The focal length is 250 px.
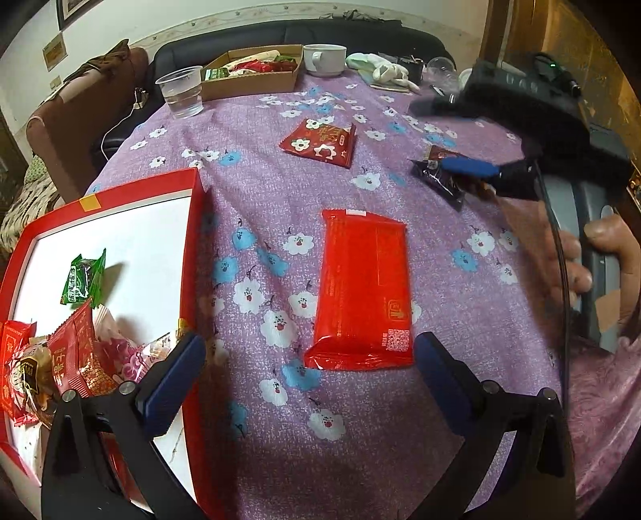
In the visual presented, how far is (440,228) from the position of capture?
18.0 cm

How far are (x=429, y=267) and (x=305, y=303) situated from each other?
0.092 m

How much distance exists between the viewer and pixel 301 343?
134 millimetres

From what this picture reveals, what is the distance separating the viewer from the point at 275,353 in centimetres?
12.9

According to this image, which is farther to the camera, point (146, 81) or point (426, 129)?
point (146, 81)

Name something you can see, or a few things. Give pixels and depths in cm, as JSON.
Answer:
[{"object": "dark wrapped snack", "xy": [441, 176], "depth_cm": 19.8}, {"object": "long red packet", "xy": [363, 288], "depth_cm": 14.1}]

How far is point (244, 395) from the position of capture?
0.116 meters

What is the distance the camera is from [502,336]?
0.129 metres

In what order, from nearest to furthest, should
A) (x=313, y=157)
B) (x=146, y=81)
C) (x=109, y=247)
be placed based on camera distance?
1. (x=109, y=247)
2. (x=313, y=157)
3. (x=146, y=81)

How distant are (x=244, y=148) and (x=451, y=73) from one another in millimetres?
506

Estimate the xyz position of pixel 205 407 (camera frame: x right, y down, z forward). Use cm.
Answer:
(-5.6, 7.9, 11.0)

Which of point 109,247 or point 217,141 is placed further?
point 217,141

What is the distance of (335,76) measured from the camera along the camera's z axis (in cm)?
38.2

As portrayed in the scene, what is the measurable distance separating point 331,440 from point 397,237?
13.4 cm

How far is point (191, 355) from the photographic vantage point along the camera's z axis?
0.091 metres

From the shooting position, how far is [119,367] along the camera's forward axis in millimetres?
92

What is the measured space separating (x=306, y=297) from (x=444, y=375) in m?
0.095

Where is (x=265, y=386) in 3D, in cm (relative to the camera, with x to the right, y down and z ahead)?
(-2.3, 6.7, 11.9)
